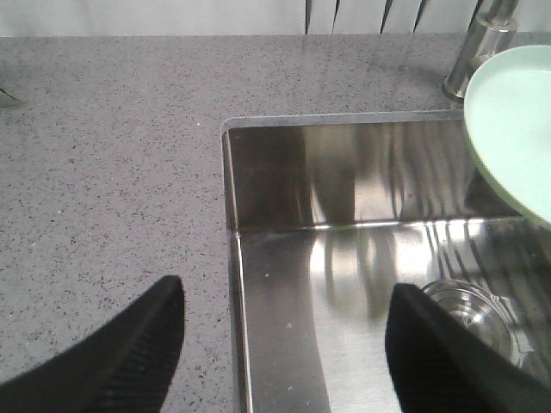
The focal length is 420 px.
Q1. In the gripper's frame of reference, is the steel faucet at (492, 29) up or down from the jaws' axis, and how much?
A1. Move 6 cm up.

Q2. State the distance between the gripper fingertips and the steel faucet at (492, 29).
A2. About 43 cm from the steel faucet at (492, 29).

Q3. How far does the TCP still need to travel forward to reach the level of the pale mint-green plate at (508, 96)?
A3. About 31 cm, forward only.

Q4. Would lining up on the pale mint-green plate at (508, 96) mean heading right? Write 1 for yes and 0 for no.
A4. 1

